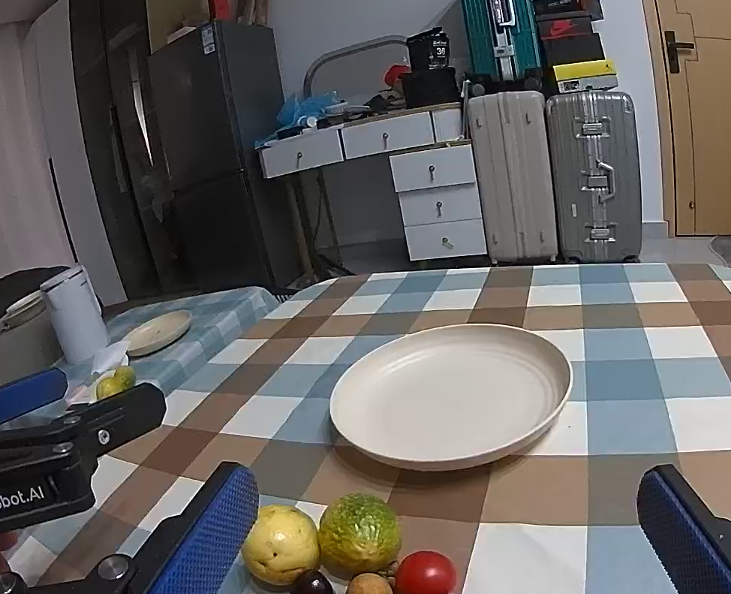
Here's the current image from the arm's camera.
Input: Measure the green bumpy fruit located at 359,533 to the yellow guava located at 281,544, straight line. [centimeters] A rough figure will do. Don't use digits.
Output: Four centimetres
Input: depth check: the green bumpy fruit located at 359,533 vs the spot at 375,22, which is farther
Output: The spot at 375,22
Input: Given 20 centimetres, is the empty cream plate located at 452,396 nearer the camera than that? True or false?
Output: False
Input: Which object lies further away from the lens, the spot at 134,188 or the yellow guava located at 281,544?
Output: The spot at 134,188
